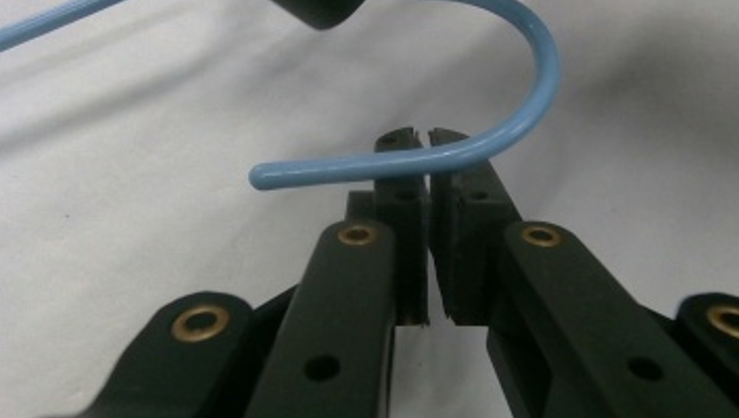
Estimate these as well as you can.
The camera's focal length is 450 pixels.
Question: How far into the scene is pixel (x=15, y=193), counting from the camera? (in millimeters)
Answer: It's roughly 118 mm from the lens.

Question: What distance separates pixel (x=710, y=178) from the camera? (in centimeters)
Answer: Approximately 14.0 cm.

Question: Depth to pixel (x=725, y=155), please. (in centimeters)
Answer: I'd estimate 14.5 cm.

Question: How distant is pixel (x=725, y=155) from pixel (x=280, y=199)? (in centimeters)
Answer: Roughly 14.6 cm in a straight line.

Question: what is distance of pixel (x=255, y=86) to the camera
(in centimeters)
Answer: I'd estimate 14.0 cm.

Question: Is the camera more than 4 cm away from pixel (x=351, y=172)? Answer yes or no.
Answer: yes

